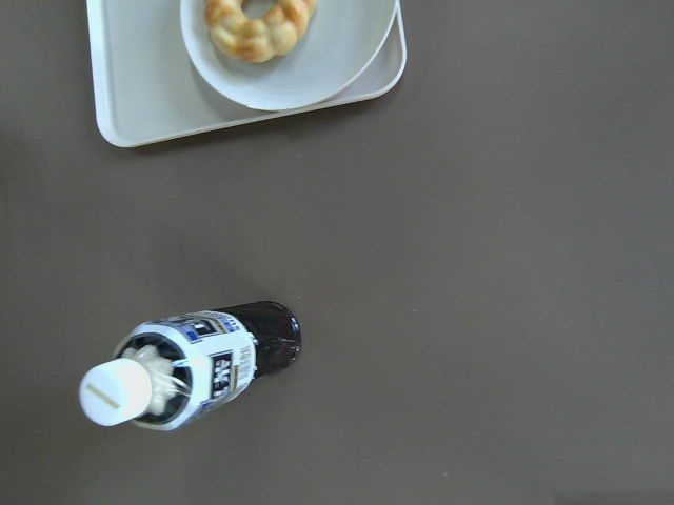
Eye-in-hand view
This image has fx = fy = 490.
distance camera the spot at pixel column 264, row 462
(in millimetres) No need to be exact. Leave out the unit.

426

How far back from the lens is the spot at pixel column 171, row 329 (millimetres)? No need to be exact. Leave out the unit.

278

Is it the case that the spot at pixel column 430, row 227 lies farther from the camera than the spot at pixel column 139, row 95?

no

Roughly how far is the spot at pixel column 430, row 227 from the spot at pixel column 232, row 103 in the actual scene (millimetres)? No need to be exact. Leave out the unit.

214

Along the viewing direction, how far away is the spot at pixel column 639, row 465 (millimetres)? No need to be exact. Leave out the unit.

362

Please tell me the depth of the spot at pixel column 594, row 78 as seen from the camera. (in millimetres) No need to be exact. Leave out the unit.

382

If I drew a straight line from the spot at pixel column 639, row 465 to the spot at pixel column 171, row 329, how long would it be (millimetres)? No need to be exact. Leave out the unit.

351

What's the depth to the spot at pixel column 232, row 103 (millimetres)? No need to be exact. Leave out the unit.

449

